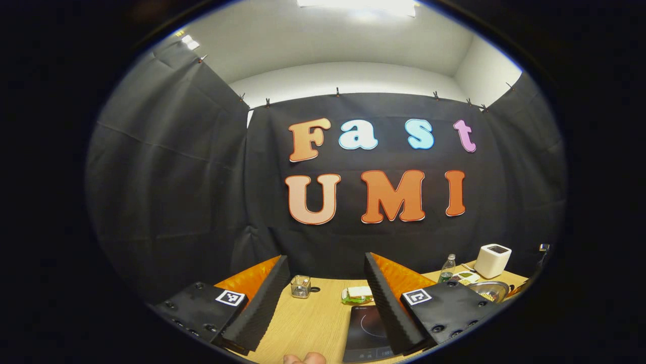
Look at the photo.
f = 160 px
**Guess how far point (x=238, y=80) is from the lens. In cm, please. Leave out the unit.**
196.3

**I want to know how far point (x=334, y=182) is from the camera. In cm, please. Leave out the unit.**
86.5

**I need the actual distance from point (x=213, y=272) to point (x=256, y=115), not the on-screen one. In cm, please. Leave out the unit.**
116.5

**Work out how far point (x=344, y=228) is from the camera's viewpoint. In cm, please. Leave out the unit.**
80.7

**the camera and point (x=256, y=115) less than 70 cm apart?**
No

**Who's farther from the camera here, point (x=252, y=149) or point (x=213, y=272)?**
point (x=252, y=149)

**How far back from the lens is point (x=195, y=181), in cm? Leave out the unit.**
52.4

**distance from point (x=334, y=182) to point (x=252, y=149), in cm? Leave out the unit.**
58.7

